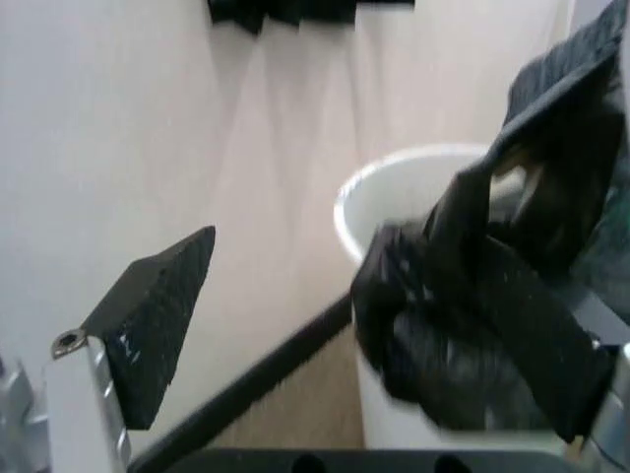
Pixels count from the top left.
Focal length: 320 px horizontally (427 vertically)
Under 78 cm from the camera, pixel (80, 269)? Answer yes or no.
Yes.
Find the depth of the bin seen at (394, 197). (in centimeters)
Approx. 41.1 cm.
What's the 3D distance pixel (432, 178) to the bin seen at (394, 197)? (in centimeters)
Approx. 5.5 cm.
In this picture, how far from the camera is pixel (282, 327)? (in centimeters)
Approx. 51.9 cm.
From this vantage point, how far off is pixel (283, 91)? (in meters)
Approx. 0.411 m.
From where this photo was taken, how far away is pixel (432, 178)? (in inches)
Approx. 16.4 in.
